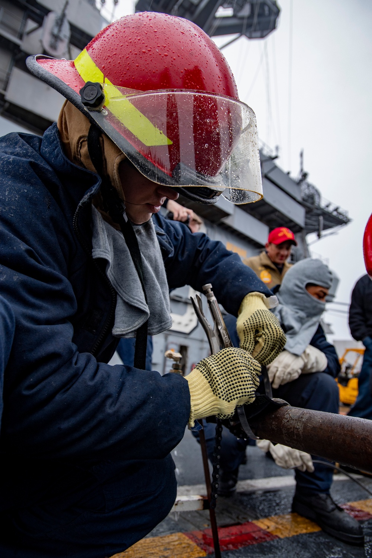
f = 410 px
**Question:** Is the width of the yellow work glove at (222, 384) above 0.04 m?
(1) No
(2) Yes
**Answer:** (2)

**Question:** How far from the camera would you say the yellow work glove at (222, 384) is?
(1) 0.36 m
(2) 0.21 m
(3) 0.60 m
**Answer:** (3)

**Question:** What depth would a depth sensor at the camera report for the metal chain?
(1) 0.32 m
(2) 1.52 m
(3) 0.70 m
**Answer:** (3)

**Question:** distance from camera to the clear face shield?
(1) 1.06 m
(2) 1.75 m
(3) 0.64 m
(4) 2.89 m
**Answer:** (3)

